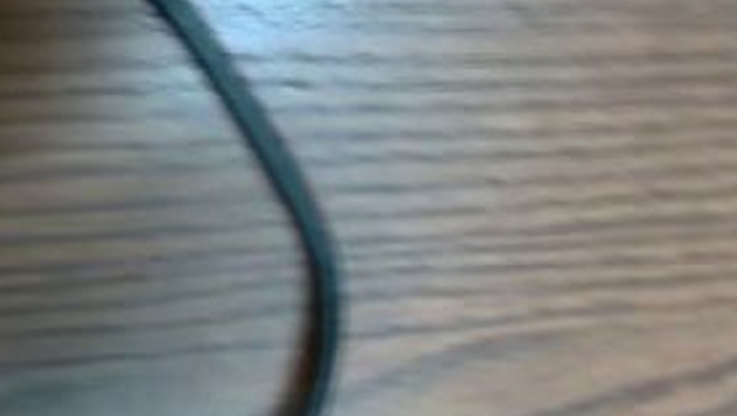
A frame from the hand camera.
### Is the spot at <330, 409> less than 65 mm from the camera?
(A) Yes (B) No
B

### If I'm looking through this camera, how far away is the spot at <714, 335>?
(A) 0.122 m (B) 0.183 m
B

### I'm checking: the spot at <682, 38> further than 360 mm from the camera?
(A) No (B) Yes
A

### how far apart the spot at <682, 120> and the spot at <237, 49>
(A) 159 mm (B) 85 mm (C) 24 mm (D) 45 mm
B

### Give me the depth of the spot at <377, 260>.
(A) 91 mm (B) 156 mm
B

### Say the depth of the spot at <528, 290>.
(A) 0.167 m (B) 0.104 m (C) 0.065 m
A

